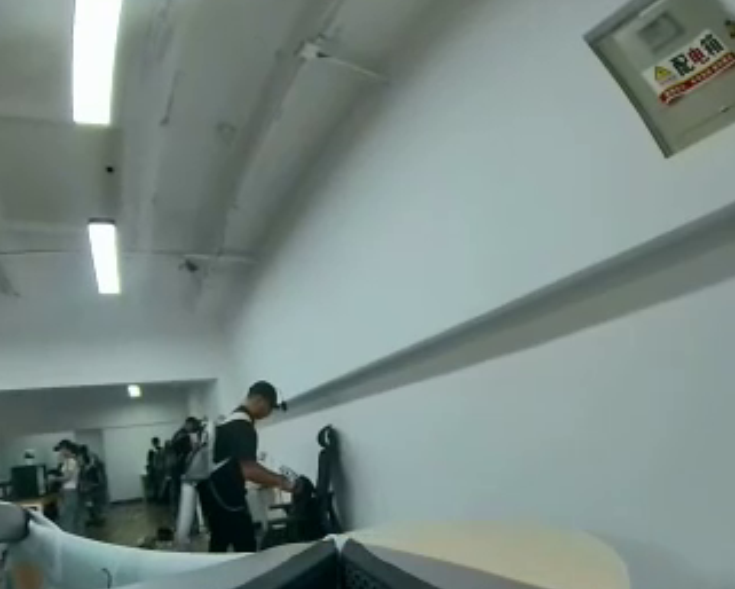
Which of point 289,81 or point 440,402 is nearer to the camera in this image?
point 440,402

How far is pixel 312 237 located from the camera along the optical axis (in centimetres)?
247.6

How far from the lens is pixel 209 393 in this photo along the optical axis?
437.8 centimetres

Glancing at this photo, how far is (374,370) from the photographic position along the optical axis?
2.06m

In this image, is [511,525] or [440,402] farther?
[440,402]

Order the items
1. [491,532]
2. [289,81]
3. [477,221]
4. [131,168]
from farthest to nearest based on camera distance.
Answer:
[131,168]
[289,81]
[477,221]
[491,532]

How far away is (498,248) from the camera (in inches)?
50.65

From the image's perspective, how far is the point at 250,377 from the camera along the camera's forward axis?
11.256 ft

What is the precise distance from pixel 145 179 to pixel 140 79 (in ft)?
2.89

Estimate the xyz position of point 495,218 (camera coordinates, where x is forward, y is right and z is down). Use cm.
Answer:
(130.6, 48.4, -29.6)

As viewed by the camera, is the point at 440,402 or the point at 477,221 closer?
the point at 477,221

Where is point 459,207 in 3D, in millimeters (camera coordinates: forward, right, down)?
(1455, 380, -369)

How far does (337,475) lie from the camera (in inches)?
89.67

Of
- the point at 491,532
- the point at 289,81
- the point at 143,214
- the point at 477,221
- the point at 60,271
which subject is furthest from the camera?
the point at 60,271

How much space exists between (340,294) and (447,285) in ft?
2.78

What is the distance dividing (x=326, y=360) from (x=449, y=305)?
3.495 feet

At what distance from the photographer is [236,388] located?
150.99 inches

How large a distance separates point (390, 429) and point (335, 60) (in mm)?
2031

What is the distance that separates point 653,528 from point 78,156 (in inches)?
152.39

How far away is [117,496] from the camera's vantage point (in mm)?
3780

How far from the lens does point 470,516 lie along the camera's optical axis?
1371 millimetres

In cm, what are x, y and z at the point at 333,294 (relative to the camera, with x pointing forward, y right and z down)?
(220.0, -21.6, -0.3)

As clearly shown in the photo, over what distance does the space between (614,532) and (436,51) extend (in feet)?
7.17
